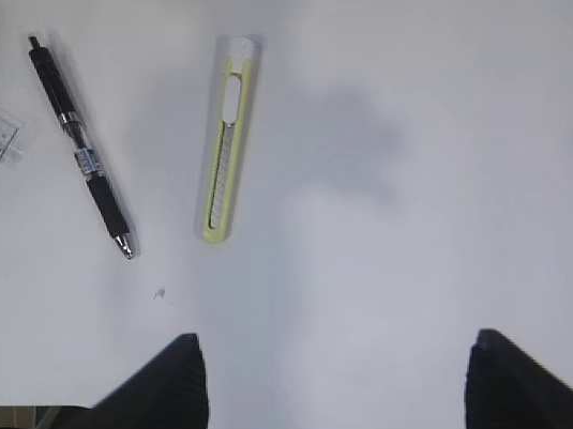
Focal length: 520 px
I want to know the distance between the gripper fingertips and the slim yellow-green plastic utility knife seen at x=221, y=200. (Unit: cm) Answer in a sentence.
The slim yellow-green plastic utility knife is located 22.5 cm from the end effector's fingertips.
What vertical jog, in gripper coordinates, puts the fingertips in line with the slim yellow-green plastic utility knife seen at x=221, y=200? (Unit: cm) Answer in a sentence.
The up/down move of the end effector in its own frame that lines it up with the slim yellow-green plastic utility knife seen at x=221, y=200 is 4.2 cm down.
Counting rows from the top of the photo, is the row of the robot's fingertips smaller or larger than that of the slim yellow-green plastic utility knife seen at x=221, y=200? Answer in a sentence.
The row number is larger for the robot's fingertips.
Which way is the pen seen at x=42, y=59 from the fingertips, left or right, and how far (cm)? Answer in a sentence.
Lining my fingers up with the pen seen at x=42, y=59 takes a sideways move of 17.0 cm left.
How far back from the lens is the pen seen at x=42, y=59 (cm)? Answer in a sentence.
The distance from the camera to the pen seen at x=42, y=59 is 31.8 cm.
